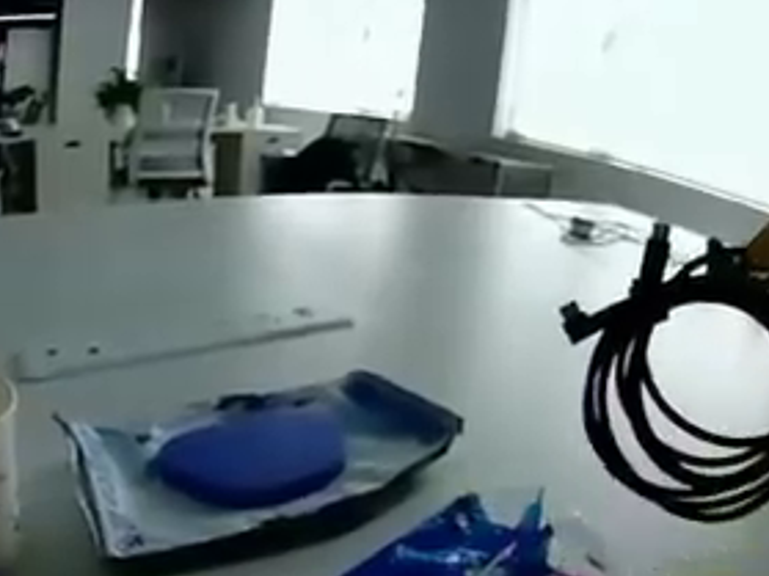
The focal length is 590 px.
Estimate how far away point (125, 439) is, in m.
0.31
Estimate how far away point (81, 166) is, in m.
2.72
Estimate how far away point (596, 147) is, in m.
2.23
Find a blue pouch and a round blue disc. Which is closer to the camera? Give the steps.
Blue pouch: pixel (381, 431), depth ≈ 34.7 cm
Round blue disc: pixel (277, 456), depth ≈ 31.2 cm
Comparison: 31.2 < 34.7
Closer to the camera: round blue disc
